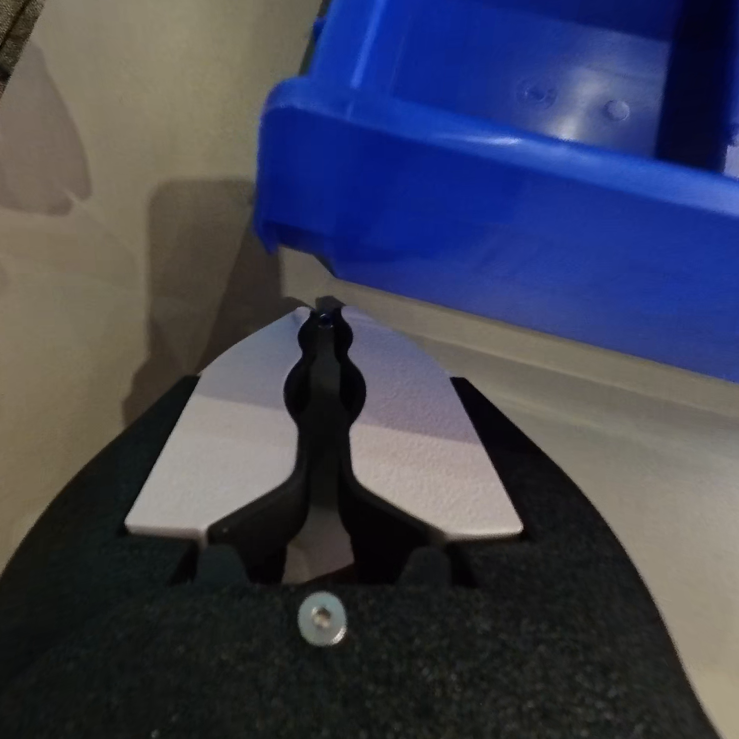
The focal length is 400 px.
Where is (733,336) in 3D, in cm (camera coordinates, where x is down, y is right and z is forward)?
(-0.8, 7.9, 9.7)

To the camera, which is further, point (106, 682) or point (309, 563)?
point (309, 563)

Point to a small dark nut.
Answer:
(325, 318)

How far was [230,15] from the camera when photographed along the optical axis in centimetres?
15.2

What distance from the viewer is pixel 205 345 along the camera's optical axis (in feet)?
0.46

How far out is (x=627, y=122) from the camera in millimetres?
161

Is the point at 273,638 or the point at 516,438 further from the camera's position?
the point at 516,438

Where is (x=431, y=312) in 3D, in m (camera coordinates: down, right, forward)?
(-0.022, 0.021, 0.148)

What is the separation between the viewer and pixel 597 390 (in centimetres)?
15.1

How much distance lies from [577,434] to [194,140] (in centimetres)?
18.0

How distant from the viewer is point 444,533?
0.07 meters

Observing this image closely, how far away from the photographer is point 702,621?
0.15 m

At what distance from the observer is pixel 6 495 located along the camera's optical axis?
0.13 meters

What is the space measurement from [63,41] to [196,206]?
9.6cm

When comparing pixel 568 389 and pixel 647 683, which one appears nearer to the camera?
pixel 647 683

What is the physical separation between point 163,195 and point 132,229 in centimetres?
1.8

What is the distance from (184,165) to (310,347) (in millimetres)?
98

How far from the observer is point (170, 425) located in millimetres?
78
